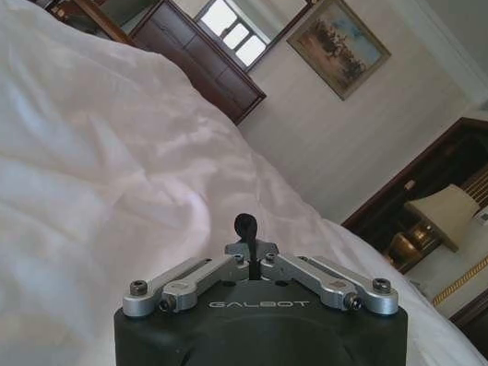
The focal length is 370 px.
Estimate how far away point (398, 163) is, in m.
3.64
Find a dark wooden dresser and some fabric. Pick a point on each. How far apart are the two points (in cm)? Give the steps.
Dark wooden dresser: at (166, 31), depth ≈ 288.3 cm
Fabric: at (86, 172), depth ≈ 30.8 cm
Offset across the image ≈ 113.5 cm
Depth offset = 288.3 - 30.8 = 257.5 cm
Total distance = sqrt(offset across the image^2 + depth offset^2) = sqrt(113.5^2 + 257.5^2) = 281.4 cm
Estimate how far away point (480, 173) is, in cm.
274.8
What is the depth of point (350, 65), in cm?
341.8
